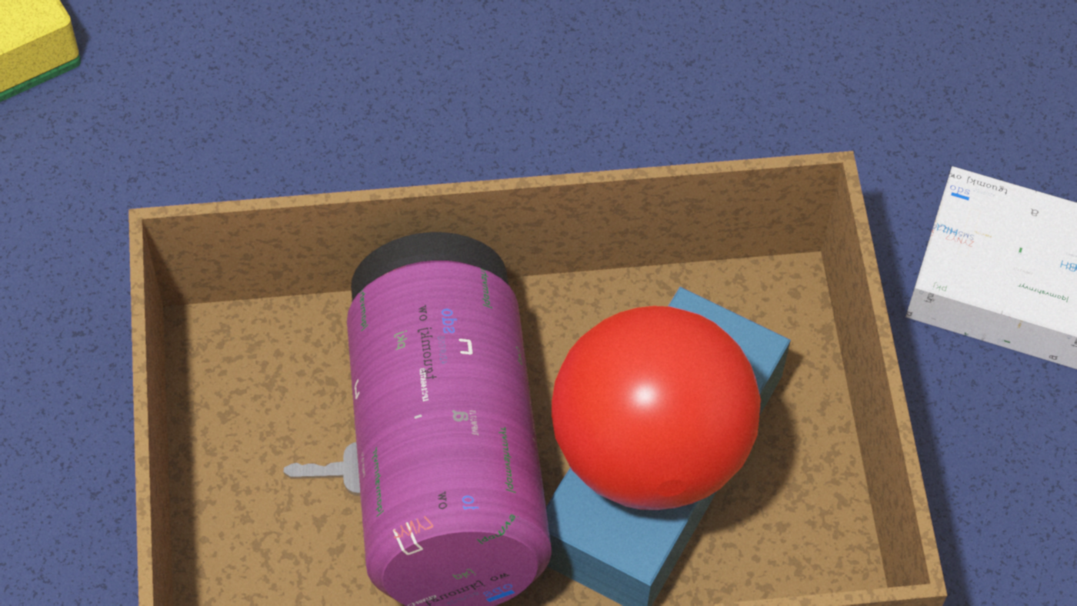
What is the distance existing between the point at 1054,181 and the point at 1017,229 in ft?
0.188

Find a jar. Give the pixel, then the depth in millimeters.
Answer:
[444,425], 882 millimeters

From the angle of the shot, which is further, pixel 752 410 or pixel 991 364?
pixel 991 364

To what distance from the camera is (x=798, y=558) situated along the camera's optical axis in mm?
948

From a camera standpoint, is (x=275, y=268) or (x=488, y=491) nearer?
(x=488, y=491)

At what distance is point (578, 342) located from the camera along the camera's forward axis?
889 millimetres

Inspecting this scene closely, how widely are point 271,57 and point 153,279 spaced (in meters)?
0.153

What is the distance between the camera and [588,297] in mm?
1007

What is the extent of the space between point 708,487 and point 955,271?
7.01 inches

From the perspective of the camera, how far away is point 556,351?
0.993m

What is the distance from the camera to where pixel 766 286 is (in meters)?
1.012

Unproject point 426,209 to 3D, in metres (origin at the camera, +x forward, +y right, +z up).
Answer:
(0.955, -0.046, 0.039)

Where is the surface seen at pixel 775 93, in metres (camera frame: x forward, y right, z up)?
(1.066, 0.110, 0.097)

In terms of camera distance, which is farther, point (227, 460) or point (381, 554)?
point (227, 460)

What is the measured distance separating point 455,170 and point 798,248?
15.8 centimetres

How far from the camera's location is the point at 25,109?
1053 mm

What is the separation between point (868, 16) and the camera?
1.090m

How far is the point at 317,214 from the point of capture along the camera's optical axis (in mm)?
949
